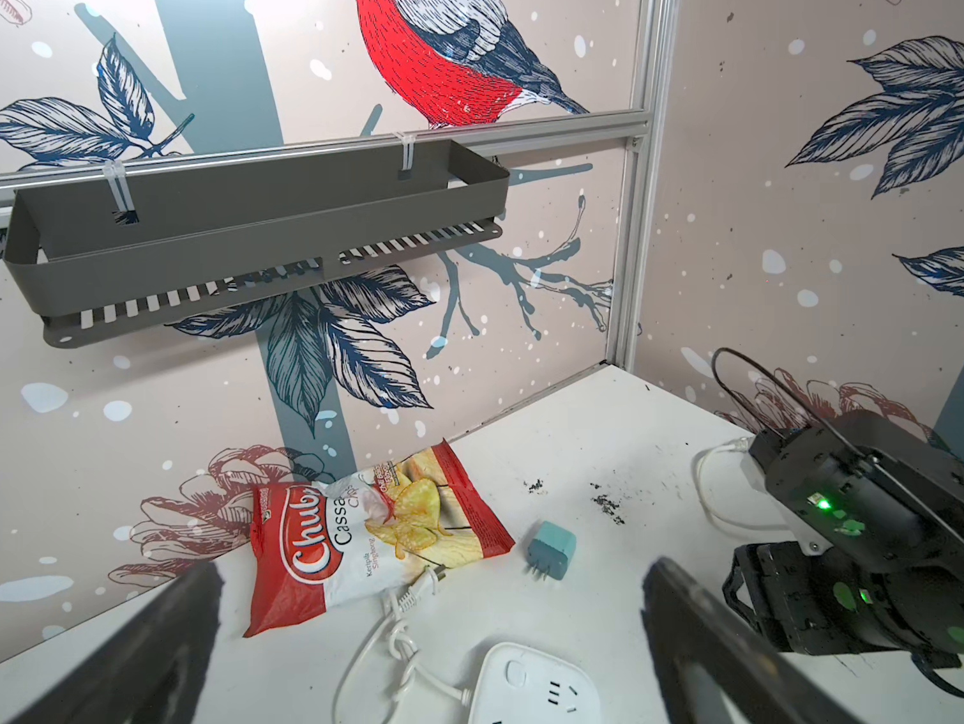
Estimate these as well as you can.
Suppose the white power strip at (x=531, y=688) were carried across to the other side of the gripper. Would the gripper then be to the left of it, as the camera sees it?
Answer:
no
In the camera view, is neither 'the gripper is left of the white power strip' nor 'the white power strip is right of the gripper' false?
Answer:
yes
